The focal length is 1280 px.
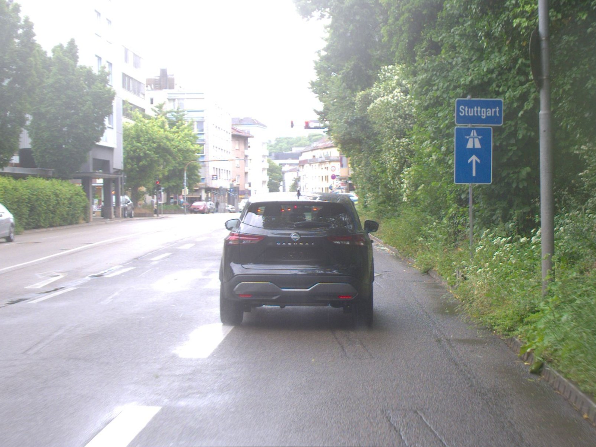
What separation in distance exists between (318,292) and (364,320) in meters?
0.61

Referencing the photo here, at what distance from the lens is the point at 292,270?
1409 cm

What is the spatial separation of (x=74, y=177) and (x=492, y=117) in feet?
170

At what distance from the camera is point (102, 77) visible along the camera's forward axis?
7418cm

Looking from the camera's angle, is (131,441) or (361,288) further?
(361,288)

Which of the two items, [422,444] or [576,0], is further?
[576,0]

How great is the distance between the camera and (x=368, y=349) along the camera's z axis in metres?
13.7

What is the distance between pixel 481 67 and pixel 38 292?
8262 mm

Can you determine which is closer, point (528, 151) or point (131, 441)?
point (131, 441)

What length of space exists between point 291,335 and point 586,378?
16.7ft

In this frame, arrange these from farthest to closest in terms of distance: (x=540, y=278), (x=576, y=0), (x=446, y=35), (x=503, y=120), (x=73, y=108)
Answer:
(x=73, y=108), (x=446, y=35), (x=503, y=120), (x=540, y=278), (x=576, y=0)

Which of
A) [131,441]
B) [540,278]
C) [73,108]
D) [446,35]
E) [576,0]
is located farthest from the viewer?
[73,108]

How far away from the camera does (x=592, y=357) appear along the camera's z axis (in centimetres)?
919

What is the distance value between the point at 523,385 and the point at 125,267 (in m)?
16.3

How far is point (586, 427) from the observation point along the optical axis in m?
8.67

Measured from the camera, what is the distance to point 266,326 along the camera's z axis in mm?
14148

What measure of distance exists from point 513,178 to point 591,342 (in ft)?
43.3

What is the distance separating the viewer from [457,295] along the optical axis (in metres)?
19.6

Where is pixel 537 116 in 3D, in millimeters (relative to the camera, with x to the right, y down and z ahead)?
(3767, -1668, 20118)

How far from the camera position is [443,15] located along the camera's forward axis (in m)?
25.0

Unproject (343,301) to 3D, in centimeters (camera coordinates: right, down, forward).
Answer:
(50, 85, 1399)

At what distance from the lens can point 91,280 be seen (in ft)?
73.5

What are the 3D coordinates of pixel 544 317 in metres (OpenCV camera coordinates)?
(2.25, 0.86, 11.72)
